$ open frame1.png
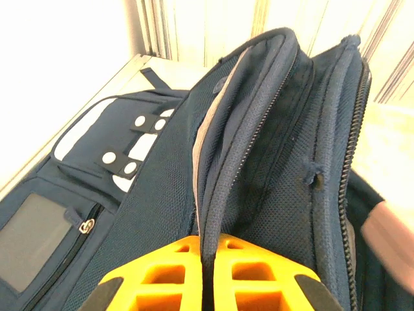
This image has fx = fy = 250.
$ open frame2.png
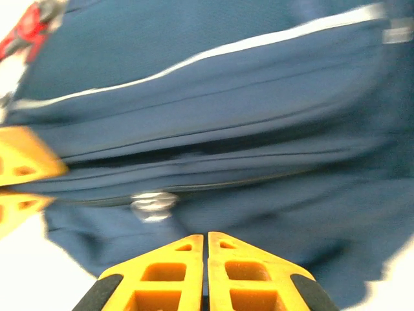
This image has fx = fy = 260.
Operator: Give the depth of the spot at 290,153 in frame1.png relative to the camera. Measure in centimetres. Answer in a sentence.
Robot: The depth of the spot at 290,153 in frame1.png is 9.0 centimetres.
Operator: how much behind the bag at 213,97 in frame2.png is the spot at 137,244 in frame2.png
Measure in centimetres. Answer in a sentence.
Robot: The spot at 137,244 in frame2.png is more remote from the camera than the bag at 213,97 in frame2.png by 3.3 centimetres.
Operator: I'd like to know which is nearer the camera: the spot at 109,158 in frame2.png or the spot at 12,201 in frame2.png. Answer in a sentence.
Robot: The nearer to the camera, of the spot at 109,158 in frame2.png and the spot at 12,201 in frame2.png, is the spot at 12,201 in frame2.png.
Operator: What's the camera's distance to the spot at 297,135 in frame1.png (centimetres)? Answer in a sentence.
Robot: The spot at 297,135 in frame1.png appears at a camera distance of 9.1 centimetres.
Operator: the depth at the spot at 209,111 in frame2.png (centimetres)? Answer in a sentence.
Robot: The distance from the camera to the spot at 209,111 in frame2.png is 15.0 centimetres.
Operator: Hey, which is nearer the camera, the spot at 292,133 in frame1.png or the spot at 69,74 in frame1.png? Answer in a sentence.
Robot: Of the spot at 292,133 in frame1.png and the spot at 69,74 in frame1.png, the one in front from the camera's view is the spot at 292,133 in frame1.png.
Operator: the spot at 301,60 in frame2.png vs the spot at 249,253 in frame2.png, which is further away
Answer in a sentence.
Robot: Comparing the spot at 301,60 in frame2.png with the spot at 249,253 in frame2.png, the object at greater depth is the spot at 301,60 in frame2.png.
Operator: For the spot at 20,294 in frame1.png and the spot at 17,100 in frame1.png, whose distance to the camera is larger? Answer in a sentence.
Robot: Comparing the spot at 17,100 in frame1.png and the spot at 20,294 in frame1.png, the more distant object is the spot at 17,100 in frame1.png.
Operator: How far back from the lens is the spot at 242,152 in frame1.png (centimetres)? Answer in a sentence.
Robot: Judging by eye, the spot at 242,152 in frame1.png is 7.6 centimetres from the camera.
